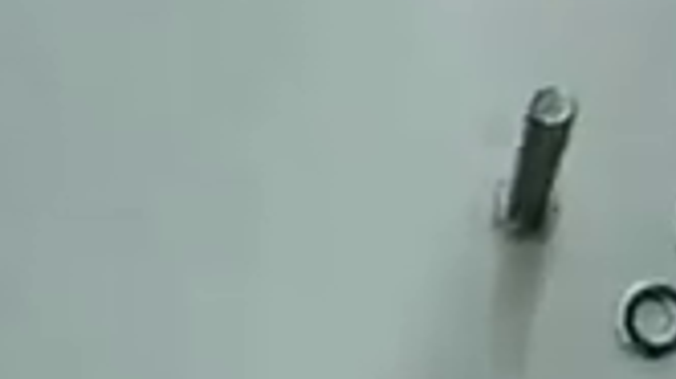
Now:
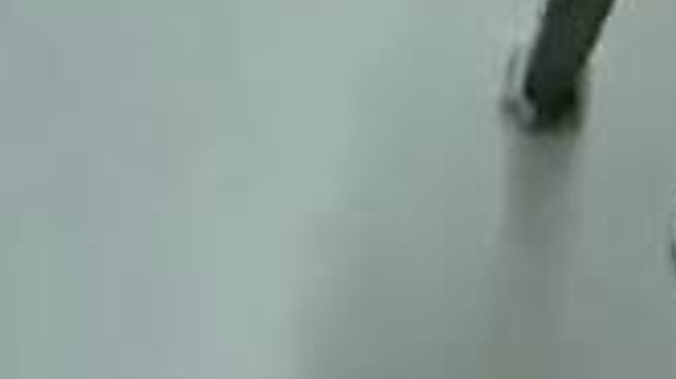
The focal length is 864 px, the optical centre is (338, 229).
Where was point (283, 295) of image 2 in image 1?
[318, 356]
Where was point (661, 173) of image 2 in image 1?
[607, 272]
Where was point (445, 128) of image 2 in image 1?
[445, 236]
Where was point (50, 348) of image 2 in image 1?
out of view
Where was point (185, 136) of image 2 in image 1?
[249, 233]
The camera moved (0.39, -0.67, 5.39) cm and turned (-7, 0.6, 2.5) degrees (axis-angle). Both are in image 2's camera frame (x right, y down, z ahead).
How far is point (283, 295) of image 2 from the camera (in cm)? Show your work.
Match in image 1: (318, 356)
Lens distortion: small
Corrected for the turn = (318, 356) rotated by (7, -0.6, -2.5) degrees = (312, 251)
Parallax in y = 251 − 295 = -44 px
Pixels from centre = 251 − 229 = 22 px
Depth = (focal length × move down − pixels from centre × move ahead) ÷ parallax = (864 × (-0.67) − 22 × 5.39) ÷ (-44) = (-578.88 − 118.58) ÷ (-44) = -697.46 ÷ (-44) = 15.9 cm
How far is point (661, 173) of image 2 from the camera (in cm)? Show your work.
Match in image 1: (607, 272)
Lens distortion: too large to triangulate
Depth by eye ≈ 15.5 cm
